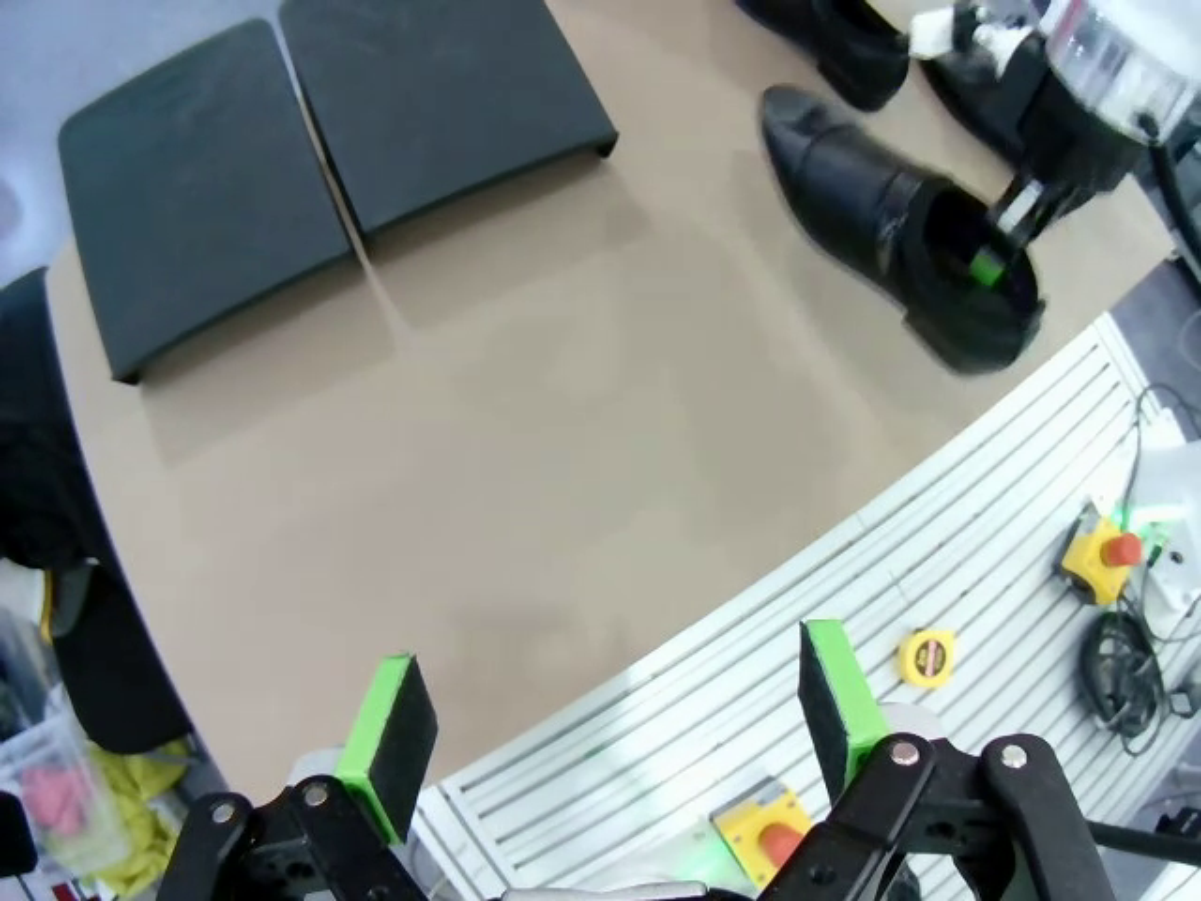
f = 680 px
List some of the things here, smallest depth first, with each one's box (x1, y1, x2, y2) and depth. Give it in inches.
yellow tape measure: [897, 631, 955, 689], 24.6 in
black chair: [0, 270, 191, 755], 33.9 in
yellow cloth: [88, 741, 188, 895], 42.3 in

